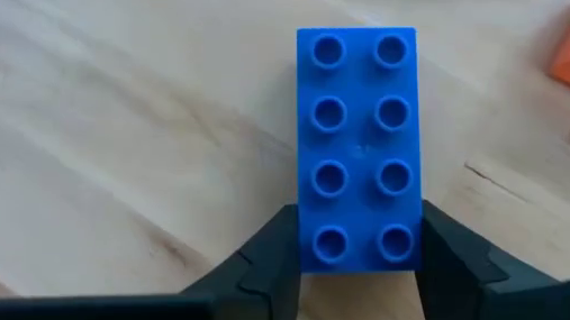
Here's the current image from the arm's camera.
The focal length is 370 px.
Q: At what distance from the camera does point (141,248) appear, in cm? Use a full sentence.
A: The depth of point (141,248) is 12.2 cm.
Q: Point (225,177) is how far from the camera, in cm? Use a full sentence.
A: From the lens, point (225,177) is about 11.9 cm away.
Q: Of point (408,134) and point (171,56), which is a longer way from the camera? Use a full sentence.
A: Checking point (408,134) against point (171,56), the farther from the camera turns out to be point (171,56).
Q: How much is the distance from point (225,177) to point (408,134), in cm? Use a full sentence.
A: A straight line from point (225,177) to point (408,134) would be 6.0 cm long.
Q: point (233,44) further than 20 cm from cam
Yes or no?
A: No.
Q: In this photo, does point (386,284) lie less than 26 cm from the point the shot was taken from? Yes or no?
A: Yes.
Q: the camera and point (153,37) less than 30 cm apart? Yes or no?
A: Yes.
